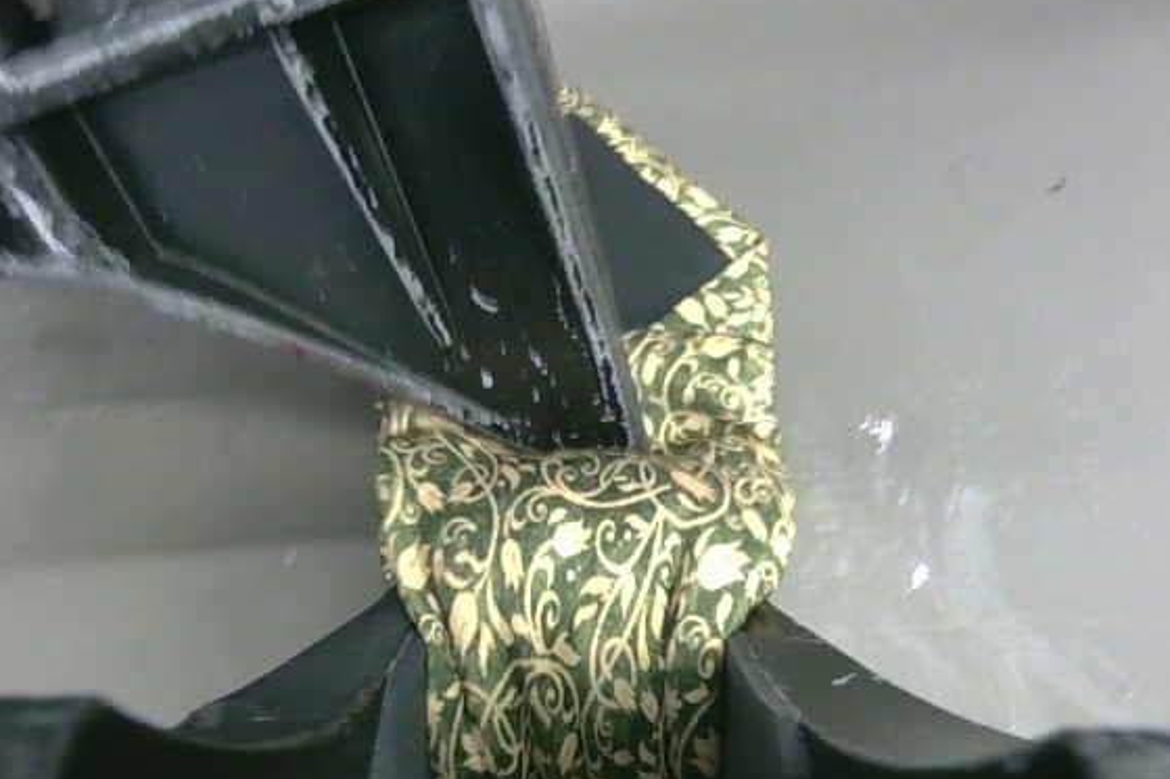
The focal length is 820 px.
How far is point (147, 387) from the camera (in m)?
0.170
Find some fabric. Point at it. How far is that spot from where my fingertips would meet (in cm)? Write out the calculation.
Where the fingertips would meet: at (580, 561), depth ≈ 14.9 cm
Fabric: at (575, 585), depth ≈ 10.0 cm
Forward = object depth - fingertip depth = 10.0 - 14.9 = -4.9 cm
Right of the fingertips ≈ -0.1 cm
Down from the fingertips ≈ -0.3 cm
Total distance = √(forward² + right² + down²) = √((-4.9)² + (-0.1)² + (-0.3)²) = 4.9 cm
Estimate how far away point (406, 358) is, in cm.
11.5
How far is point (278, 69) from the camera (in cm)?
9.0
